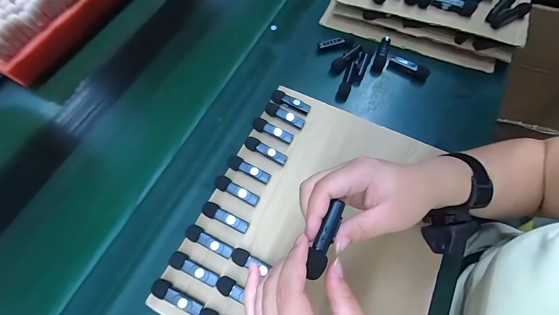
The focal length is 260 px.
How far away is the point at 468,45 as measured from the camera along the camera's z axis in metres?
0.416

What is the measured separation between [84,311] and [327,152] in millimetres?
367

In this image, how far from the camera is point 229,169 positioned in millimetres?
368

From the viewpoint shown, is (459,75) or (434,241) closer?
(434,241)

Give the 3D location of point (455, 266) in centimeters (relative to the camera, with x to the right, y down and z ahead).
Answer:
(21.1, 13.0, 31.7)

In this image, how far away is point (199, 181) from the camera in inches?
14.61

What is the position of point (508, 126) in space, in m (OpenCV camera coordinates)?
(0.409, -0.055, 0.472)

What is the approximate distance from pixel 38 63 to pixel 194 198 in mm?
408

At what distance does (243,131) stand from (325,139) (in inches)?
4.83

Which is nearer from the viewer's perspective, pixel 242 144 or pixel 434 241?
pixel 434 241

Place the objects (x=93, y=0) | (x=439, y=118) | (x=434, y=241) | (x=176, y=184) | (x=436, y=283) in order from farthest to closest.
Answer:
(x=93, y=0) → (x=439, y=118) → (x=176, y=184) → (x=436, y=283) → (x=434, y=241)

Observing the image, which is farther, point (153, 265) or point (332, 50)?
point (332, 50)

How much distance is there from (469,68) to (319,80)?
0.804 feet

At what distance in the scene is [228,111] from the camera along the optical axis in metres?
0.419

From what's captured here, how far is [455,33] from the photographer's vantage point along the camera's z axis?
1.338 ft

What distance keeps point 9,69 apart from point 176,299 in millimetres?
486

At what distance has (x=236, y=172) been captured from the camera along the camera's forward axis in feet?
1.204

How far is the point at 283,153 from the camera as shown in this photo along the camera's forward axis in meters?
0.378

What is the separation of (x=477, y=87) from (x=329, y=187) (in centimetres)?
37.4

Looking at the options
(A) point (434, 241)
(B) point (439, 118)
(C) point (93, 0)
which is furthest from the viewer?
(C) point (93, 0)

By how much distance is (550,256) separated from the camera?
20.8 centimetres

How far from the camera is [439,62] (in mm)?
439

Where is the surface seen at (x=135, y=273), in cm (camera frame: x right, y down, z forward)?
(-18.1, 14.4, 33.0)
